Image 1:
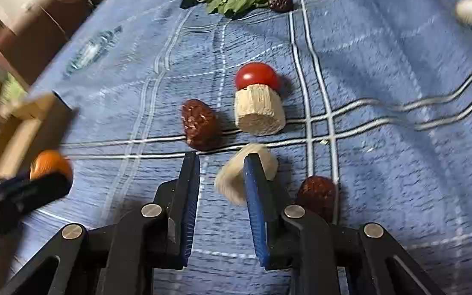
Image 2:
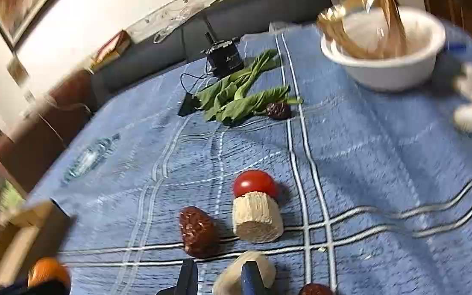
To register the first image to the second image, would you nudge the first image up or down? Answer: down
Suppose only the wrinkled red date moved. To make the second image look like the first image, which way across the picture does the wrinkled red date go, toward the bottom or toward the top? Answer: toward the top
